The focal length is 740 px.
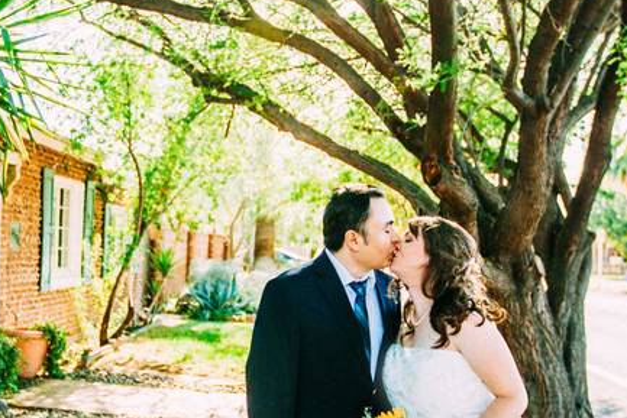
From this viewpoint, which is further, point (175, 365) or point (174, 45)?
point (175, 365)

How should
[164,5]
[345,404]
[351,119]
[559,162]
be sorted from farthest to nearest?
[351,119] > [559,162] > [164,5] > [345,404]

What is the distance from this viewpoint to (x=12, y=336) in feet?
30.4

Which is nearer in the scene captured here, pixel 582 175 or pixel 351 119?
pixel 582 175

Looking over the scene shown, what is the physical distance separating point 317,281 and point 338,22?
3478 millimetres

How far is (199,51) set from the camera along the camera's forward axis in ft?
23.5

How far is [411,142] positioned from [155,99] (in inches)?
270

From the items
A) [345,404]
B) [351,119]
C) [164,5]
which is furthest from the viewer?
[351,119]

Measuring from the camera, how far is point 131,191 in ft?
46.5

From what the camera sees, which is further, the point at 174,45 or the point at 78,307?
the point at 78,307

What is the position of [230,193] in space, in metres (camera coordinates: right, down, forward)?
(-3.01, -0.58, 26.32)

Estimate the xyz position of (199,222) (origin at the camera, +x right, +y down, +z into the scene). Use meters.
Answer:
(-2.88, 0.32, 18.23)

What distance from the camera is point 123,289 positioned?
1541 cm

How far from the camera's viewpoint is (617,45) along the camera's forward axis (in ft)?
22.2

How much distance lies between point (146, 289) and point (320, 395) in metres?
16.8

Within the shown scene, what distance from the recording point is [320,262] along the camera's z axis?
321cm

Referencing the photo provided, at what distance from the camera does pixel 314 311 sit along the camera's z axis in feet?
9.96

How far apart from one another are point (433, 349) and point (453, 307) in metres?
0.20

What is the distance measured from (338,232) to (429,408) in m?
0.83

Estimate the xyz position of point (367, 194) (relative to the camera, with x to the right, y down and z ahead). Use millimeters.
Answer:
(218, -65, 3262)

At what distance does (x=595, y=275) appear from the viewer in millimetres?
69076

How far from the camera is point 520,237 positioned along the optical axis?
255 inches

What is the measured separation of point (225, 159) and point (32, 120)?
11929 mm
